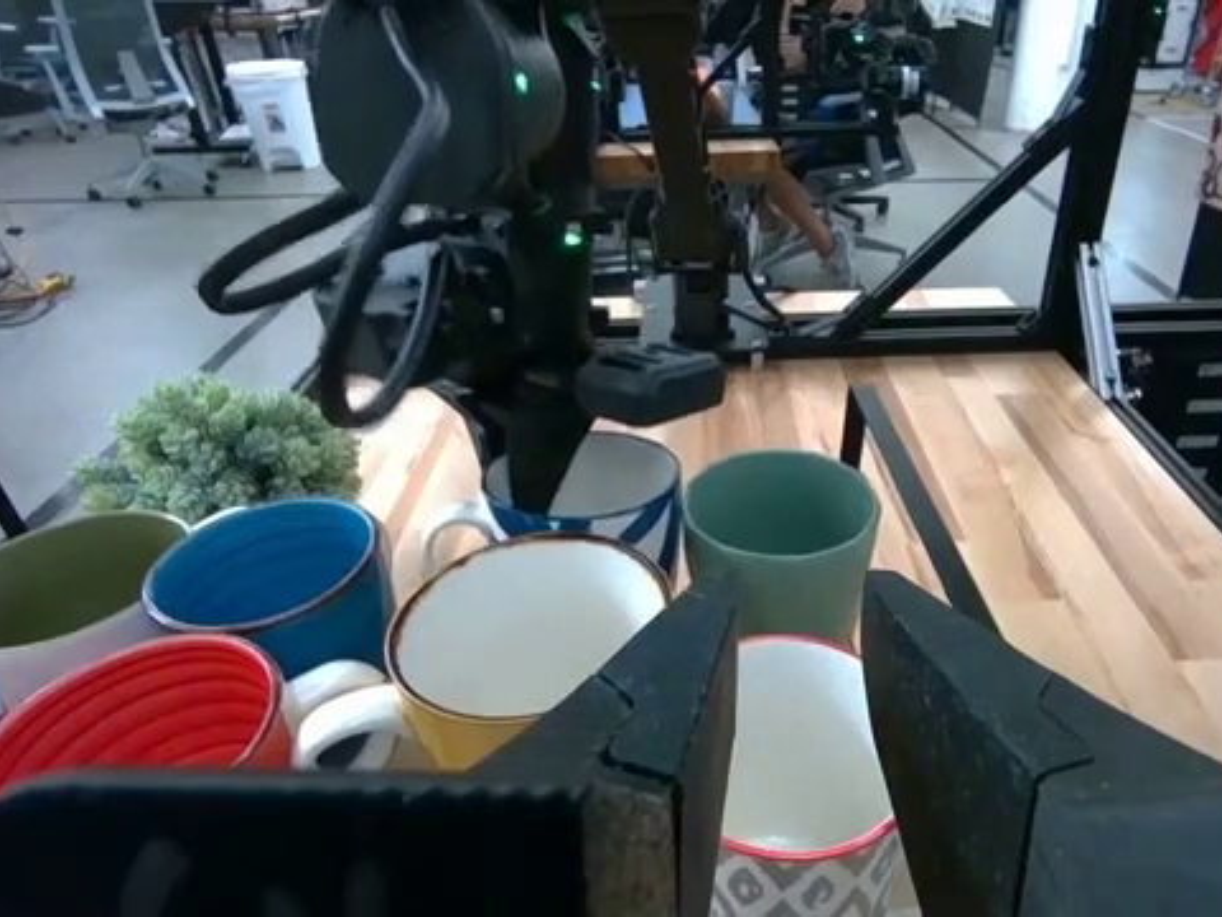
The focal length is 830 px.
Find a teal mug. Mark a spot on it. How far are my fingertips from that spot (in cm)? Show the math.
Where the fingertips would meet: pixel (809, 609), depth ≈ 11.0 cm
Teal mug: pixel (782, 508), depth ≈ 40.7 cm
Ahead = object depth - fingertip depth = 40.7 - 11.0 = 29.7 cm
Right of the fingertips ≈ 1.4 cm
Down from the fingertips ≈ 0.2 cm
Straight-line distance = √(ahead² + right² + down²) = √(29.7² + 1.4² + 0.2²) = 29.7 cm
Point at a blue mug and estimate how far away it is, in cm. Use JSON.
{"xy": [273, 576], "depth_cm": 36.9}
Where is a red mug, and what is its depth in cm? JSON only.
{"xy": [182, 701], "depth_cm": 29.6}
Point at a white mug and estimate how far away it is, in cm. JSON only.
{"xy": [533, 610], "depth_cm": 31.0}
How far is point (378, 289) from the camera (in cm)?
29.1
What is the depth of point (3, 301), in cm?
340.5
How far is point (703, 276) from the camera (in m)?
0.791
